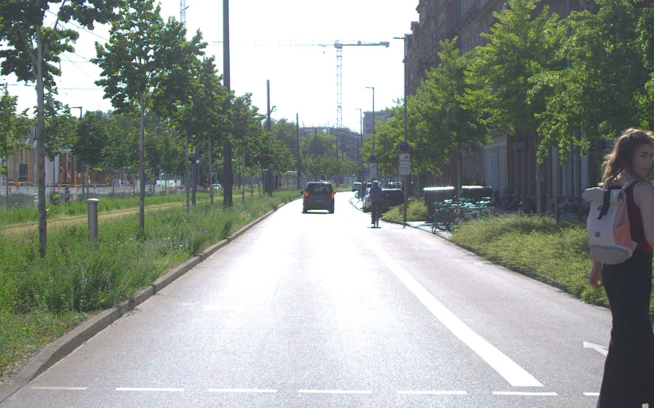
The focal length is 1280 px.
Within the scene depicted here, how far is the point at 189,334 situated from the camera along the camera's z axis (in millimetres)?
13160

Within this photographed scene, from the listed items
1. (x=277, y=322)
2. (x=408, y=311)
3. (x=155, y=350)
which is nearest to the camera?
(x=155, y=350)

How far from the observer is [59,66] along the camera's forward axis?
16897 millimetres

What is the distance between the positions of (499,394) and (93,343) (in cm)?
433

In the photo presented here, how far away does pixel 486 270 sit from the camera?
24.9 m

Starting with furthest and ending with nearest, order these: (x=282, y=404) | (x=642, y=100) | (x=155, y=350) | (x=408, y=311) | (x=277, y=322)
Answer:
(x=642, y=100), (x=408, y=311), (x=277, y=322), (x=155, y=350), (x=282, y=404)

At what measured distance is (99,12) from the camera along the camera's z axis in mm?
16337

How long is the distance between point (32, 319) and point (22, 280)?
42.1 inches

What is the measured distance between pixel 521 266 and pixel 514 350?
1332 centimetres

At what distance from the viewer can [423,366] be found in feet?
36.3

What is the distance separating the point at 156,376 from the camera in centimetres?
1031

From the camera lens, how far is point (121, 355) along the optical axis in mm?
11440

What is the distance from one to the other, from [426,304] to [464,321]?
2134 millimetres

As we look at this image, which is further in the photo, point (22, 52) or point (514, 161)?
point (514, 161)

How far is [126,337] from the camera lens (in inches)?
501

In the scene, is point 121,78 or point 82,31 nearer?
point 82,31

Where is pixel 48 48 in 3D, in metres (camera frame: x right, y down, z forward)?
(-3.66, -2.03, 16.72)

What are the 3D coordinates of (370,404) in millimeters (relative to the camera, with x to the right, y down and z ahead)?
(308, 1424, 9133)

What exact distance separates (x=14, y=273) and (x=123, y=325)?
224 cm

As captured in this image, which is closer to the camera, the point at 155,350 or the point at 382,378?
the point at 382,378

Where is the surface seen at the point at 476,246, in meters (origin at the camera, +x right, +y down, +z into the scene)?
(3.92, 1.12, 33.51)

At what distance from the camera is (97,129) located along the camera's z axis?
249 ft

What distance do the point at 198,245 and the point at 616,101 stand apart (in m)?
9.08
